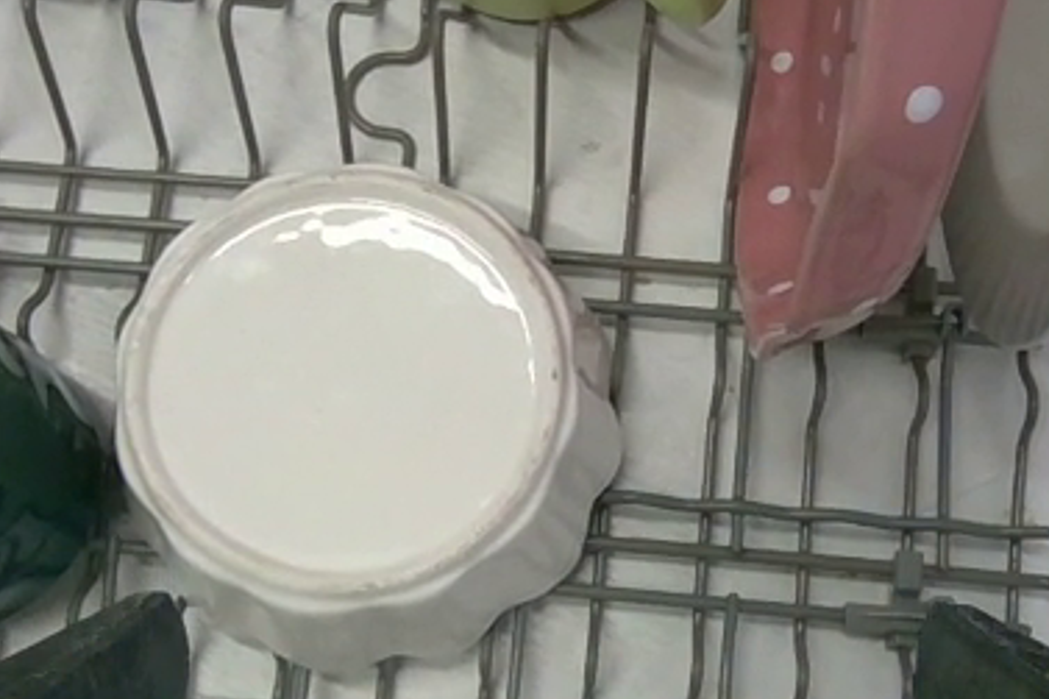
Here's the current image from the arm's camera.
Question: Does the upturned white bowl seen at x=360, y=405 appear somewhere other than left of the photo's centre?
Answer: no

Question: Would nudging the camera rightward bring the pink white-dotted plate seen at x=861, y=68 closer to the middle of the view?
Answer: yes

